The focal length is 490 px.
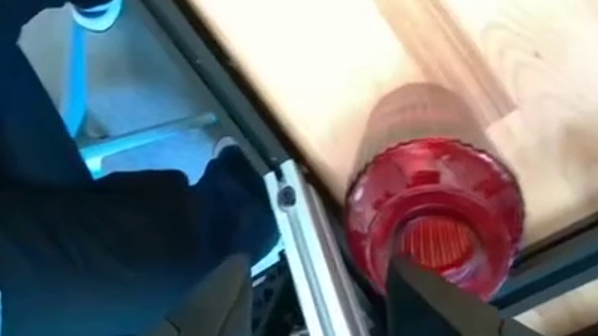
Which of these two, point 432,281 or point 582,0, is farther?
point 582,0

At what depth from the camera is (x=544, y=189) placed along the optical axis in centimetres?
23.8

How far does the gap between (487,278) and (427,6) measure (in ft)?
0.460

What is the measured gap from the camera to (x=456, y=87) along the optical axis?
23.4 centimetres

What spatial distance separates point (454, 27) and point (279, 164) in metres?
0.108

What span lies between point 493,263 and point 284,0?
165 millimetres

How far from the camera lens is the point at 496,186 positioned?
0.132 meters

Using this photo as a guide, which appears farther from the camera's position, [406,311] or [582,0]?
[582,0]

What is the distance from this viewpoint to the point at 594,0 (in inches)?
8.32

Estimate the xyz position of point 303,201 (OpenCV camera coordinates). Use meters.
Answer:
(0.002, 0.017, 0.247)

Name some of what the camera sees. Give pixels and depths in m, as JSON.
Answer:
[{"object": "red vase", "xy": [432, 216], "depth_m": 0.131}]

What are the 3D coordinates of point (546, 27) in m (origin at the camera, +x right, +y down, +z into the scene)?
(0.107, -0.061, 0.218)

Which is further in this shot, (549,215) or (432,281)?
(549,215)

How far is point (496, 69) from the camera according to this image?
8.96 inches

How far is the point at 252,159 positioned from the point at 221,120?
2.7 centimetres

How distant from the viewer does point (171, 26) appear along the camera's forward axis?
0.255 m

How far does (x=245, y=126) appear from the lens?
0.263 meters

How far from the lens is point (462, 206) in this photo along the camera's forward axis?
0.130 meters
